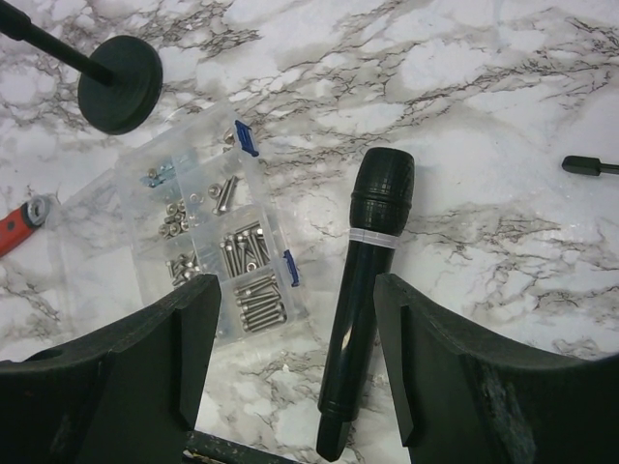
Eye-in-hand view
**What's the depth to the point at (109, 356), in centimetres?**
7.2 centimetres.

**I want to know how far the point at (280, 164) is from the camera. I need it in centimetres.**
34.4 centimetres.

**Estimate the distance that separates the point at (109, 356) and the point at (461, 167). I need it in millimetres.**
276 millimetres.

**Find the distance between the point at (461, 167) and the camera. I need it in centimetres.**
29.0 centimetres.

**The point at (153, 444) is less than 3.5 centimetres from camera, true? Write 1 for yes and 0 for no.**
0

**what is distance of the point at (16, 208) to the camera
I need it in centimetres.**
46.3 centimetres.

